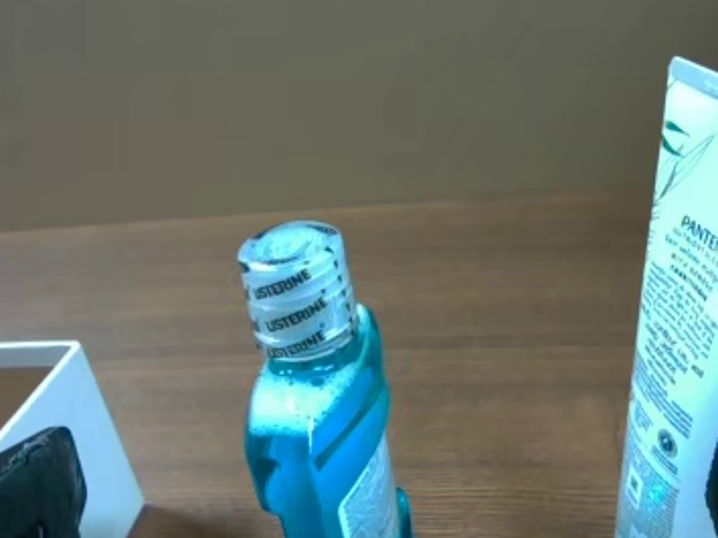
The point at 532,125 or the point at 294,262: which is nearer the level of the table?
the point at 532,125
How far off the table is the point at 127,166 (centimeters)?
5.9 centimeters
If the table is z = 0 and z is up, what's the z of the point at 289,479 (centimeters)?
12.0 centimeters
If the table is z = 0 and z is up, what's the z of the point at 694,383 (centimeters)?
13.1 centimeters
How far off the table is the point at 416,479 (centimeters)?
0.0 centimeters
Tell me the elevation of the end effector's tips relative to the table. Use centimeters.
18.5 centimeters
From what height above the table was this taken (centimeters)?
25.7 centimeters
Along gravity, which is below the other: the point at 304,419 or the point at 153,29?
the point at 304,419
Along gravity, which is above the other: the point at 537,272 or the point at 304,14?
the point at 304,14
